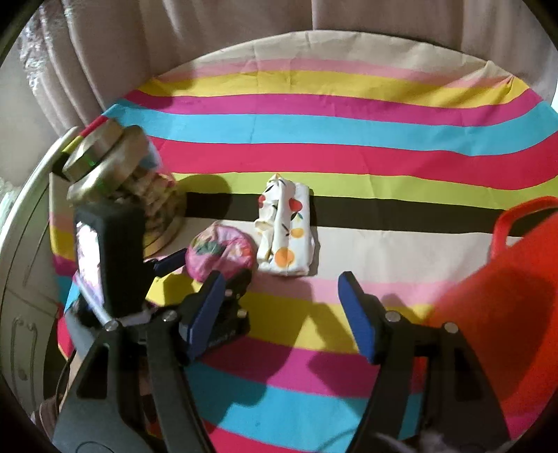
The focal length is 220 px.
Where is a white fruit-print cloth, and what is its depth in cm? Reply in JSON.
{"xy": [285, 252], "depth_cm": 19.8}
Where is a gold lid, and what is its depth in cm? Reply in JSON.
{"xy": [113, 170], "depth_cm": 16.9}
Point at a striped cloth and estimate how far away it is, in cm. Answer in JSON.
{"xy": [411, 142], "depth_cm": 28.6}
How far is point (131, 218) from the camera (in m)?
0.089
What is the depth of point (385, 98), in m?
0.305
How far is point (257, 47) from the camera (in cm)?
29.5
